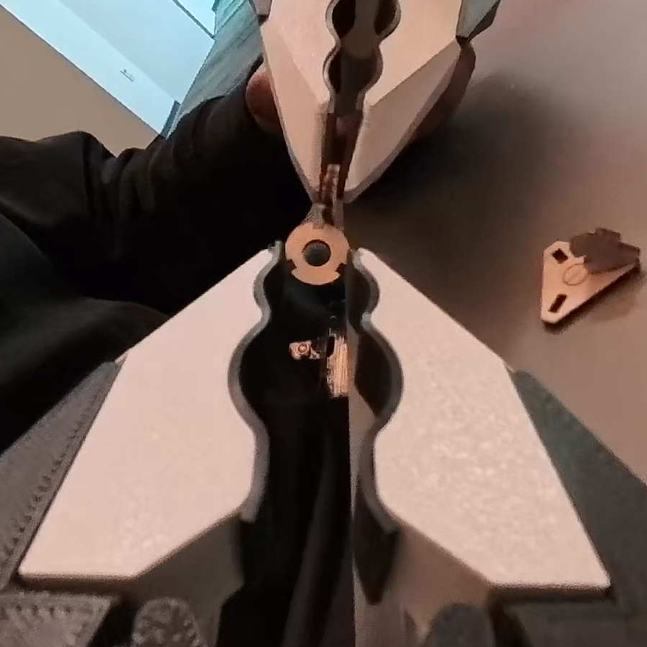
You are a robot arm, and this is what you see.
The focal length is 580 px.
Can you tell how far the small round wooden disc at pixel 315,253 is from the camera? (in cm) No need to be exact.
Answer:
15 cm
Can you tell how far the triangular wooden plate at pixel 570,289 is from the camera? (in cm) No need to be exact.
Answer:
17 cm
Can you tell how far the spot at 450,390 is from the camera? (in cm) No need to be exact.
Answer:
9 cm
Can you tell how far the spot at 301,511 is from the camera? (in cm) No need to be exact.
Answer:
22 cm
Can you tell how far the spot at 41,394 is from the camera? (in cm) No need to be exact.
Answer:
29 cm
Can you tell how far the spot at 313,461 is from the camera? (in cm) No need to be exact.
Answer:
23 cm
